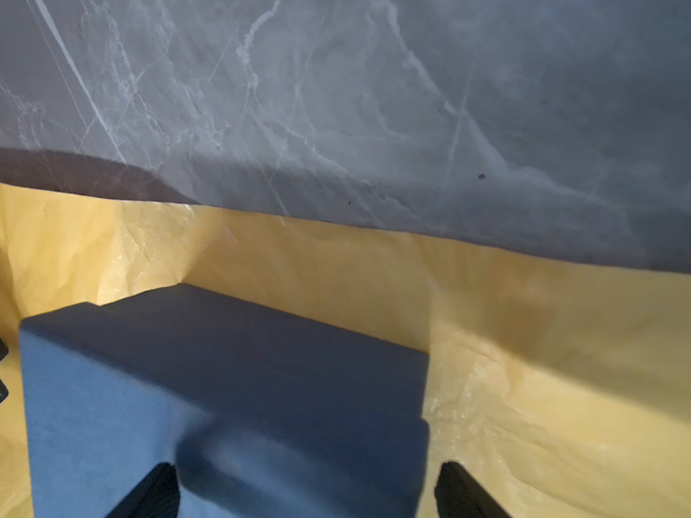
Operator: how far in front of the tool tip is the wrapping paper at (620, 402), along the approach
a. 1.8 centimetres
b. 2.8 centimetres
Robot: b. 2.8 centimetres
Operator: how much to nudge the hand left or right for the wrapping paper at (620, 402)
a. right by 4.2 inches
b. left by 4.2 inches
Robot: a. right by 4.2 inches
